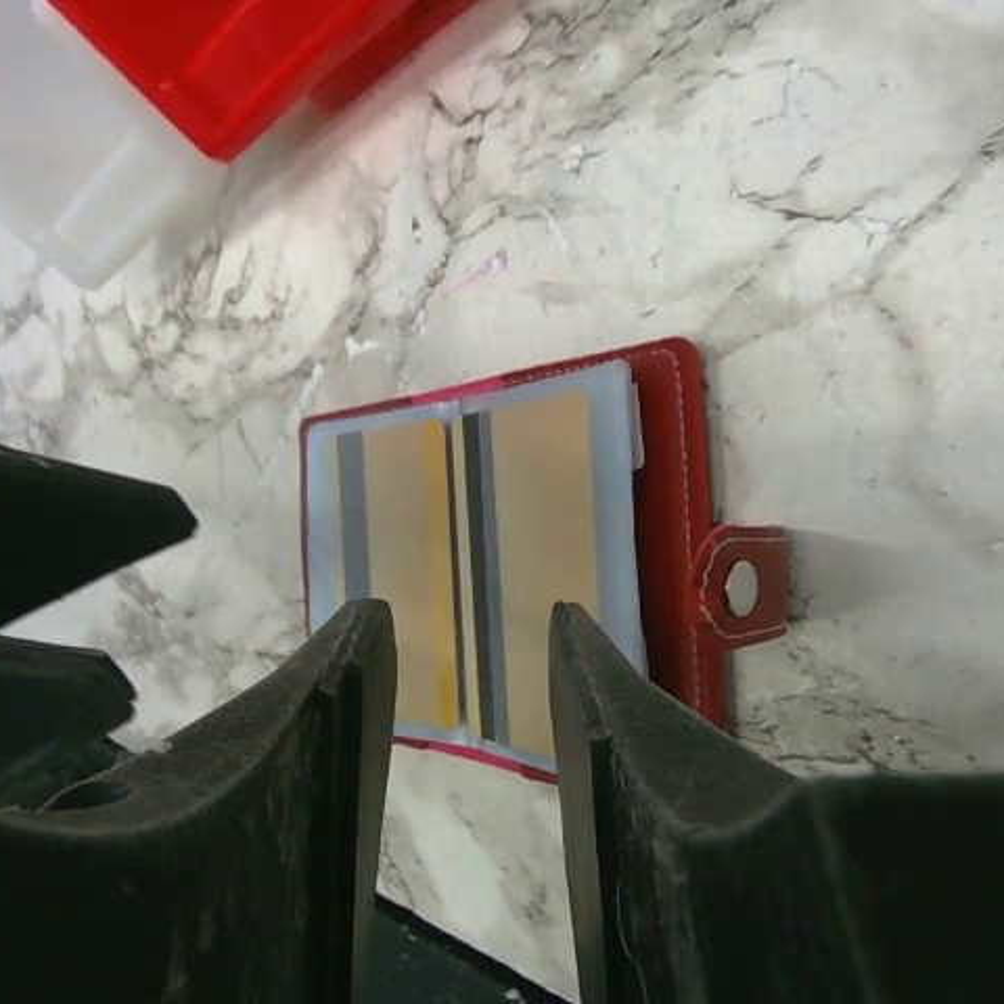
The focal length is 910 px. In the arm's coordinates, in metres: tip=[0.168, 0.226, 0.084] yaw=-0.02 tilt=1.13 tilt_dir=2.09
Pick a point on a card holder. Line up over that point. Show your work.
Card holder: at (695, 549)
Spot straight below the gripper: (681, 600)
Error right in the picture ≈ -0.001 m
Error up in the picture ≈ 0.011 m
Picture right, in the arm's axes = (cos(yaw), sin(yaw)) = (cos(-0.02), sin(-0.02)) = (1.000, -0.020)
Picture up, in the arm's axes = (-sin(yaw), cos(yaw)) = (0.020, 1.000)
Move = error right × picture right + error up × picture up = -0.001 × (1.000, -0.020) + 0.011 × (0.020, 1.000) = (-0.001, 0.011) m
New position = tip + move = (0.168, 0.226) + (-0.001, 0.011) = (0.167, 0.237) m
Length of the move = √((-0.001)² + 0.011²) = 0.011 m
Lined up before the move (within 0.02 m)? 0.011 < 0.02, so yes
